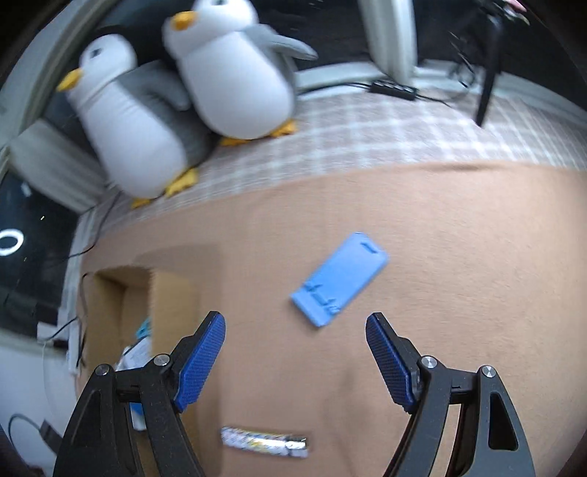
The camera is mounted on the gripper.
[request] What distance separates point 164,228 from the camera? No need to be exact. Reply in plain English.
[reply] Seen from the camera, point 164,228 lies at a depth of 11 inches.
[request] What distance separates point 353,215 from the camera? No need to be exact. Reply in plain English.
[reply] Seen from the camera, point 353,215 lies at a depth of 8 inches.
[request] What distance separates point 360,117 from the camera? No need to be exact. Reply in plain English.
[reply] Seen from the camera, point 360,117 lies at a depth of 9 inches.
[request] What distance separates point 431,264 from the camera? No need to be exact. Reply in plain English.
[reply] Seen from the camera, point 431,264 lies at a depth of 6 inches.
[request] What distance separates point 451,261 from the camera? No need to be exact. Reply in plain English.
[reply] Seen from the camera, point 451,261 lies at a depth of 6 inches.
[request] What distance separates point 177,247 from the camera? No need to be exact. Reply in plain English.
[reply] Seen from the camera, point 177,247 lies at a depth of 10 inches.
